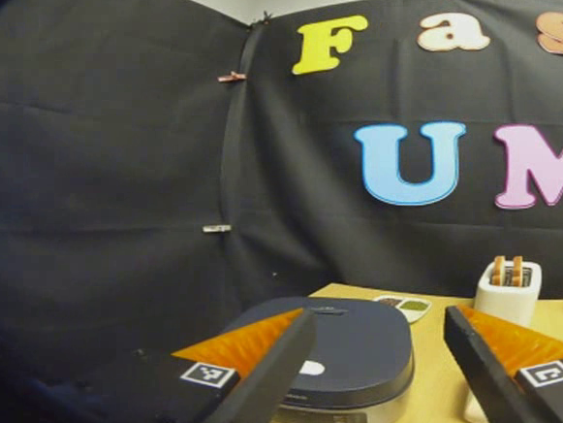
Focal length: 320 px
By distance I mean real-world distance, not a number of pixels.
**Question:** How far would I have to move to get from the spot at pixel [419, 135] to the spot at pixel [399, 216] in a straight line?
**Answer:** 11.1 inches

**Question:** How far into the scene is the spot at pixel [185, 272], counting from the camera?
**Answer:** 42.0 inches

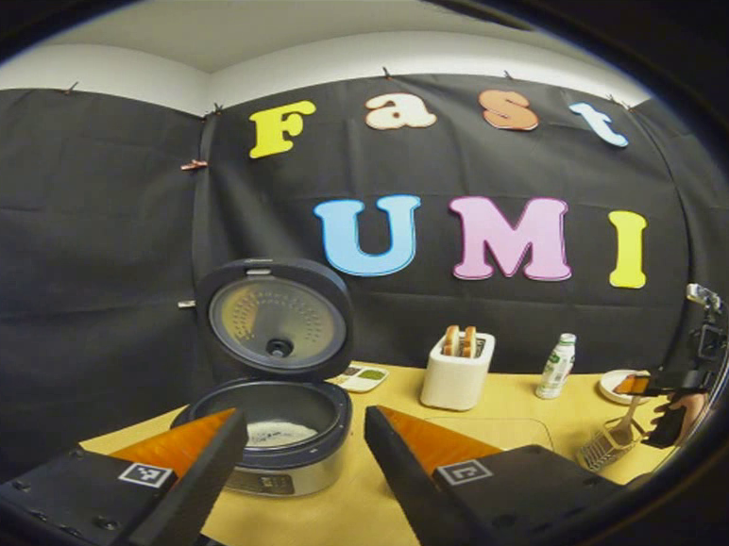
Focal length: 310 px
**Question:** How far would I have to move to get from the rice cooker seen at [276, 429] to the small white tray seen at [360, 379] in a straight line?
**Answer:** 14.2 inches

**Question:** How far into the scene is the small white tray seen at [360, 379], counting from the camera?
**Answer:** 30.3 inches

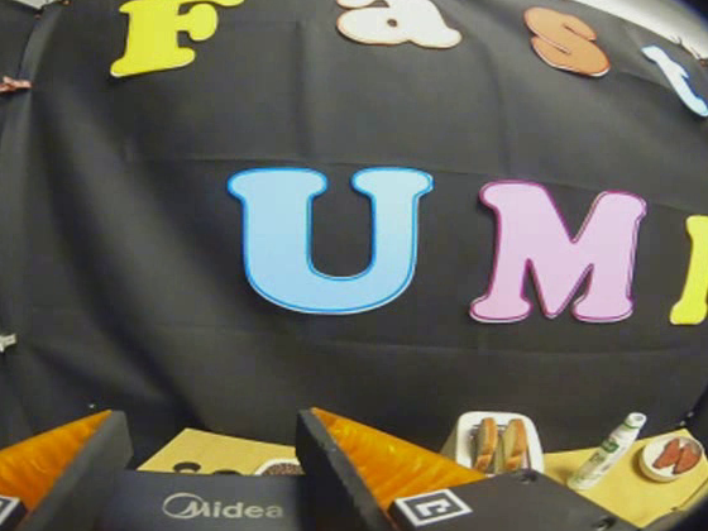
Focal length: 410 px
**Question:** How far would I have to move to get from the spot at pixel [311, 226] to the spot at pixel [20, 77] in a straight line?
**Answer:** 29.3 inches

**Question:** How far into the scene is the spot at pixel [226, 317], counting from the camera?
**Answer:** 26.1 inches

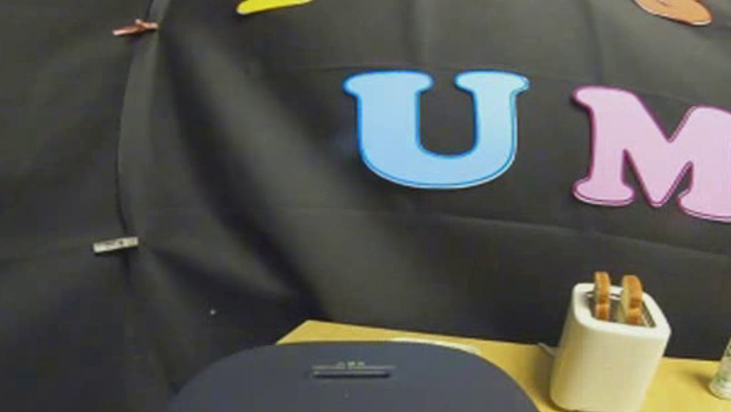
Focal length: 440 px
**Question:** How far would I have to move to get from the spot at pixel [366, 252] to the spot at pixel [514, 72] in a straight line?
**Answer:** 19.0 inches

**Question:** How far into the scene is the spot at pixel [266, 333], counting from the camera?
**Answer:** 35.8 inches

